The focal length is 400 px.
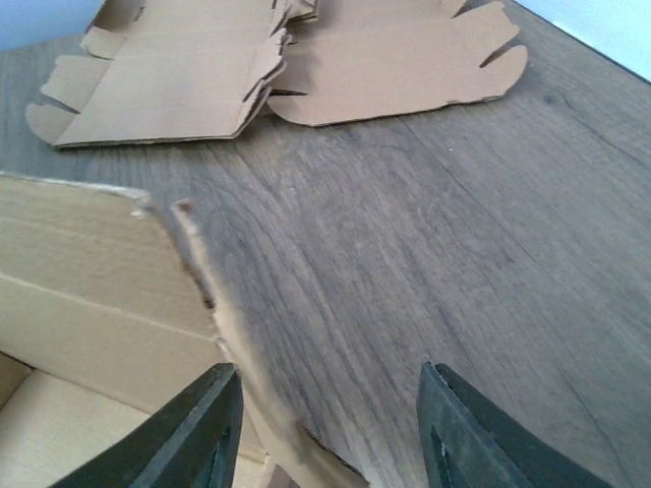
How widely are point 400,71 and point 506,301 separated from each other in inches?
10.13

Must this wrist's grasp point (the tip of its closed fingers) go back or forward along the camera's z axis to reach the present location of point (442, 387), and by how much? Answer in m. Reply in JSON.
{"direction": "back", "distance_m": 0.018}

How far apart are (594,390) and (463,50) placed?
34.0cm

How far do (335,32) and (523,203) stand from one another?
0.292 metres

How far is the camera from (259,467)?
0.207 meters

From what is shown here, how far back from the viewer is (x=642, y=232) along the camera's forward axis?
276 mm

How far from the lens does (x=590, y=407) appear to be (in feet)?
0.703

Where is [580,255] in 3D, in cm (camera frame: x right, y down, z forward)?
(17.6, 0.8, 26.9)

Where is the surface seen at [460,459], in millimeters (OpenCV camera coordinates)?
(22, 34, 62)

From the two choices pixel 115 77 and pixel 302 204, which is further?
pixel 115 77

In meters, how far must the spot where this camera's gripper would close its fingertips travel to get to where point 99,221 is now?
0.079

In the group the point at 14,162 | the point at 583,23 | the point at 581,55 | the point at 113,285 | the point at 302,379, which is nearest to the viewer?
the point at 113,285

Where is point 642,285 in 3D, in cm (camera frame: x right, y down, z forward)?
(20.6, 2.7, 25.3)

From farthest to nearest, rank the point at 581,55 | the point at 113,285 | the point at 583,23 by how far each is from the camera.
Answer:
the point at 583,23, the point at 581,55, the point at 113,285

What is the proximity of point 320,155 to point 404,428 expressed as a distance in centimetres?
22.5

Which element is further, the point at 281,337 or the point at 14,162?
the point at 14,162

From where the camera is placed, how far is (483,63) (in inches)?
15.52

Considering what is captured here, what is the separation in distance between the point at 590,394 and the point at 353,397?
13.1 cm

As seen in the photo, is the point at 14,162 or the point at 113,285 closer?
the point at 113,285

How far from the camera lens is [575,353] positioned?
232 mm

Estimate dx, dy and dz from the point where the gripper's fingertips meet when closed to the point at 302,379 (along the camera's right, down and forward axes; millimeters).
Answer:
(-14, 46, 138)

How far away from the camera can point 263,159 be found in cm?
34.5

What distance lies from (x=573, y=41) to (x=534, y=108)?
133 mm

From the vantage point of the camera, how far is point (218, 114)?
35.9cm

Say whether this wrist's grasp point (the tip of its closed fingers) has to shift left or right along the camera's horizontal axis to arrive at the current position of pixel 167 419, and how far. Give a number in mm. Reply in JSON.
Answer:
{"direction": "left", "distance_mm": 28}

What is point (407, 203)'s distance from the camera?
30.6 centimetres

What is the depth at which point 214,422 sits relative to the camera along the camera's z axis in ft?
0.234
